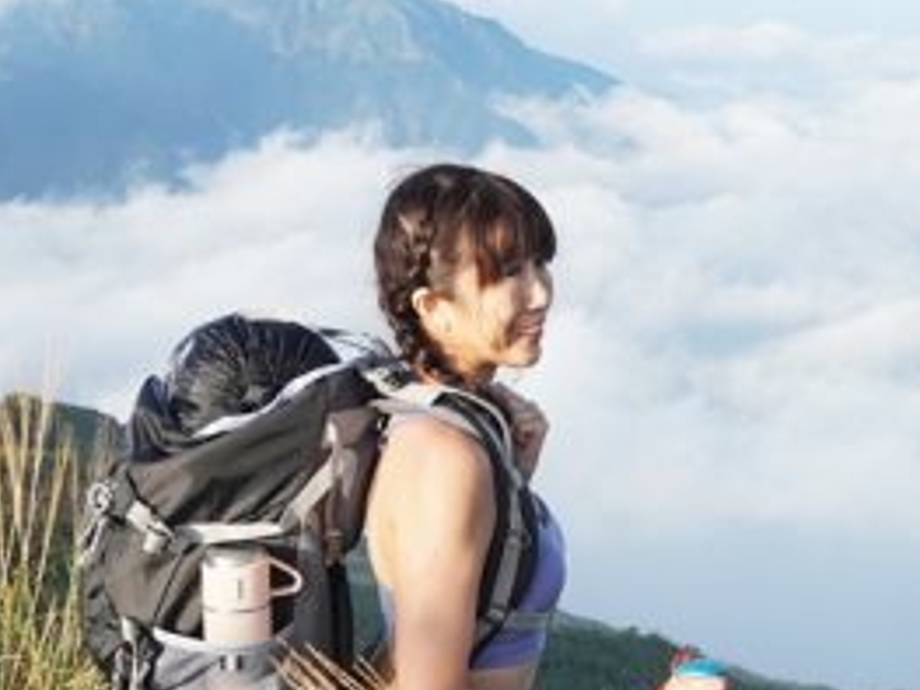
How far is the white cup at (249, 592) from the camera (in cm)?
404.3
